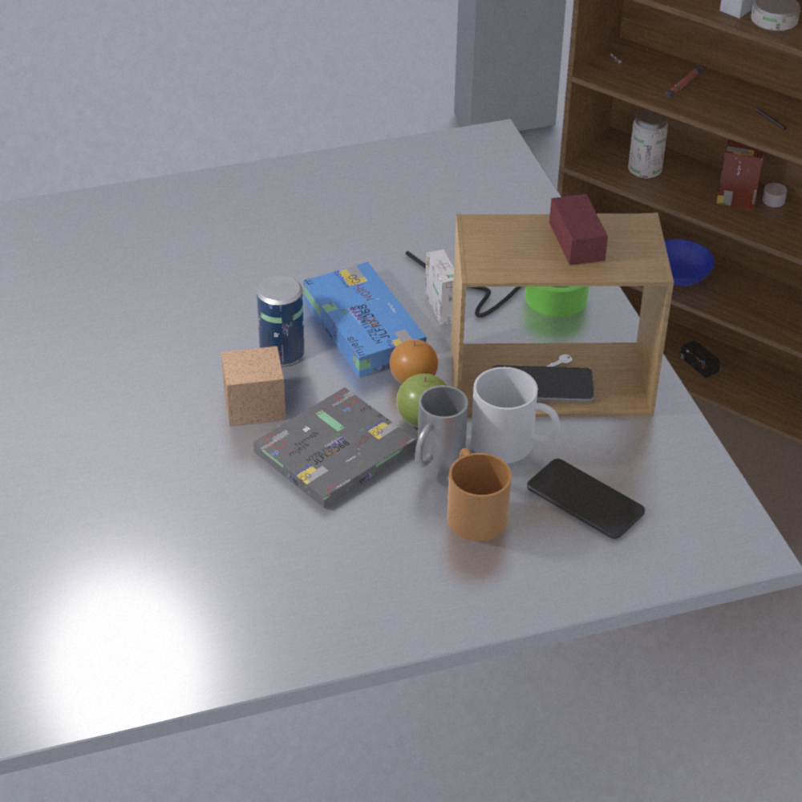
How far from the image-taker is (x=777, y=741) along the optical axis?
3.072m

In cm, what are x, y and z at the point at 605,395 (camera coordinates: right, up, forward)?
(29.3, 0.7, 251.5)

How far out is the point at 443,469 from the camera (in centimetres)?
240.0

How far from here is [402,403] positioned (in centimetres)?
243.4

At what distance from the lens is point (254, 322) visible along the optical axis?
263.9 cm

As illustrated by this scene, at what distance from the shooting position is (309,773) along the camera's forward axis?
3.009 m

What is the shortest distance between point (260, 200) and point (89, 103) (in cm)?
185.9

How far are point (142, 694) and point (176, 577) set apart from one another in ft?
0.633

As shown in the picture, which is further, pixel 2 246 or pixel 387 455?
pixel 2 246

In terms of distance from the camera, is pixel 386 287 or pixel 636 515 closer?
pixel 636 515

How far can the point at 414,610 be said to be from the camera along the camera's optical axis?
87.20 inches

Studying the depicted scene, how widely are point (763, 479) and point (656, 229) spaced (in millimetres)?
1269

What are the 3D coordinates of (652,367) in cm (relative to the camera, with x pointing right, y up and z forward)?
(35.4, 4.7, 246.7)

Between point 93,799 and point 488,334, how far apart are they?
1069 millimetres

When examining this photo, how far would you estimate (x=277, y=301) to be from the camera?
248.3 centimetres

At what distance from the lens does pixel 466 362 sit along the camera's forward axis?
2.566 meters

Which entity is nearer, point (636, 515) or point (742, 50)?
point (636, 515)

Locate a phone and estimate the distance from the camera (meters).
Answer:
(586, 498), 2.356 meters
